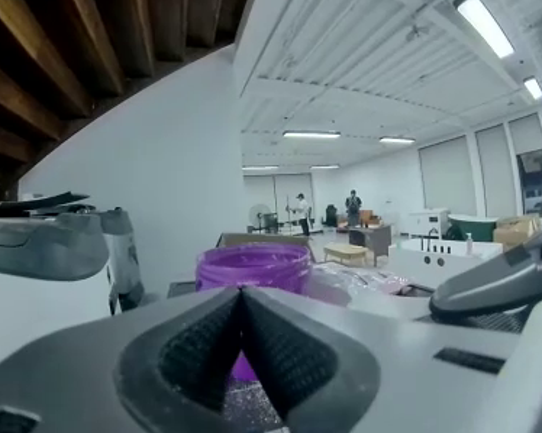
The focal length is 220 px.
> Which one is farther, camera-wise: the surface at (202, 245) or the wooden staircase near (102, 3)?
The surface at (202, 245)
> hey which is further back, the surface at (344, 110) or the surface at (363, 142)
The surface at (363, 142)
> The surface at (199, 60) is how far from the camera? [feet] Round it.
About 5 feet
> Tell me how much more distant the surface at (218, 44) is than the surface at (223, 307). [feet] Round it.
About 4 feet
